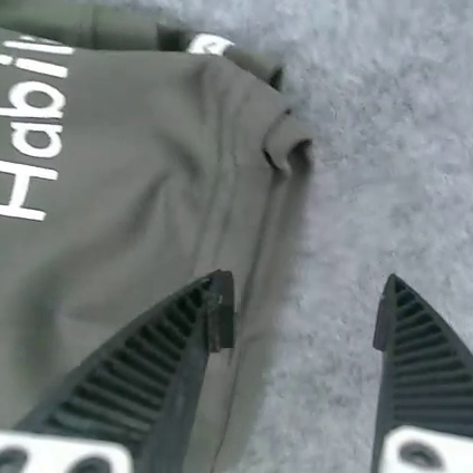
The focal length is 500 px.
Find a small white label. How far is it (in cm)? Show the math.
Location: (209, 46)
Edge pixels: (190, 43), (233, 45)
Apparent span = √((233 − 190)² + (45 − 43)²) = 43 px
Real span ≈ 1.5 cm
Depth = focal length × real span ÷ apparent span = 500 × 1.5 ÷ 43 = 17.4 cm
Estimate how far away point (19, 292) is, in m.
0.155
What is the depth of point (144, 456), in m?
0.076
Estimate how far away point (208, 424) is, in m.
0.195
